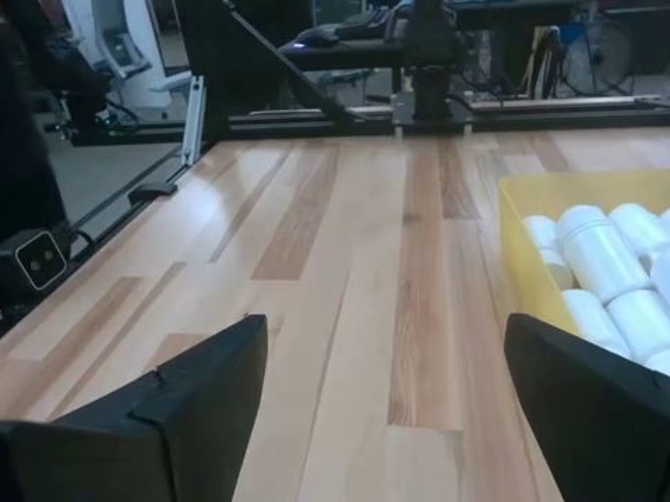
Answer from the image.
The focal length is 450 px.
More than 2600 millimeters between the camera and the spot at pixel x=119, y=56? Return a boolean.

True

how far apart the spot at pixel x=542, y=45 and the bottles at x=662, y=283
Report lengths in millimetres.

1363 millimeters

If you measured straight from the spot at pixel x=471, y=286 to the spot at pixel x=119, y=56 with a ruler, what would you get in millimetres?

3883 millimeters

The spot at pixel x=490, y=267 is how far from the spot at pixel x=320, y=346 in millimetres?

171 millimeters

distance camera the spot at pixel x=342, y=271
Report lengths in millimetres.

410 millimeters

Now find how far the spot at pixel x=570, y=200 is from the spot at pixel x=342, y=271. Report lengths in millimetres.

210 millimeters

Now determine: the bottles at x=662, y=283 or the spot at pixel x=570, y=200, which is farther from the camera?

The spot at pixel x=570, y=200

